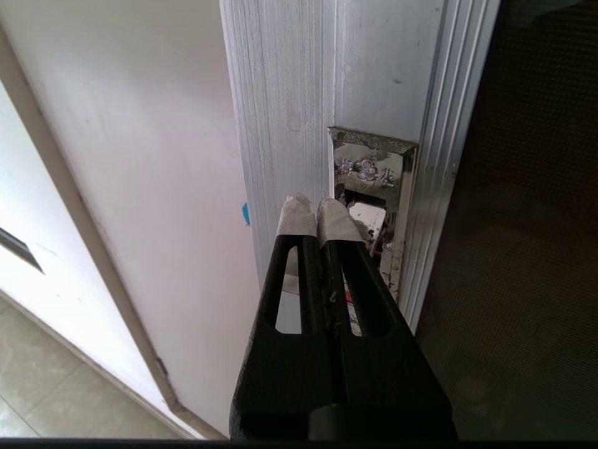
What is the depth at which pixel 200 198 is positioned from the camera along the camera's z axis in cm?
54.8

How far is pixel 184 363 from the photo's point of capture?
1.06 metres

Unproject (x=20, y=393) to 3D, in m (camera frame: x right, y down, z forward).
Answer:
(-1.162, 0.706, 1.621)

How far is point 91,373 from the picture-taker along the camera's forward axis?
1.66 meters

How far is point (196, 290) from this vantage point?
73.7cm

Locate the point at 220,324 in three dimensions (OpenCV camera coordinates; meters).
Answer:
(-0.150, 0.191, 0.766)

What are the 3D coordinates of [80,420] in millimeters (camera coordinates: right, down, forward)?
(-848, 758, 1518)

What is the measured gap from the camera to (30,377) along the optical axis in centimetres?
166.7

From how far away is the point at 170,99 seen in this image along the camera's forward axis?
0.46 metres

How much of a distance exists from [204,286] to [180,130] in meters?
0.32

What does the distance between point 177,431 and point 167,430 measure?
62 mm

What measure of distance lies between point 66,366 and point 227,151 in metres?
1.69

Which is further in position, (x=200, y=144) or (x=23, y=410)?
(x=23, y=410)

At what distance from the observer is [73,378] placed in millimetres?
1646

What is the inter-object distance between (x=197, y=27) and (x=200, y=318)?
0.58 m

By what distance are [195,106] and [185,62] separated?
0.158 ft

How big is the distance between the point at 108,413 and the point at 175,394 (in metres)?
0.41

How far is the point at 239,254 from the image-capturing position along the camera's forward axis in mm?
581

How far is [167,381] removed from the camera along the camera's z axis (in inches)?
50.76
